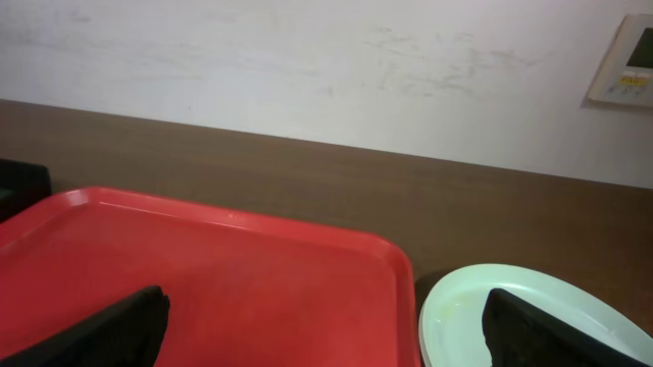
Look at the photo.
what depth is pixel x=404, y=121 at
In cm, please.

Close to 60.0 centimeters.

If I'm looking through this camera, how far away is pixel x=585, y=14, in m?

Around 0.487 meters.

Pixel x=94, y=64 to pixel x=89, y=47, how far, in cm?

Looks like 3.1 centimeters.

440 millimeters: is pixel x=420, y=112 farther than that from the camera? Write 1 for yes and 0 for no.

1

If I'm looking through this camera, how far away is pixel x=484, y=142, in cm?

Maybe 59.9 centimeters.

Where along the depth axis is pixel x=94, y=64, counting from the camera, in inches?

Close to 24.8 inches.

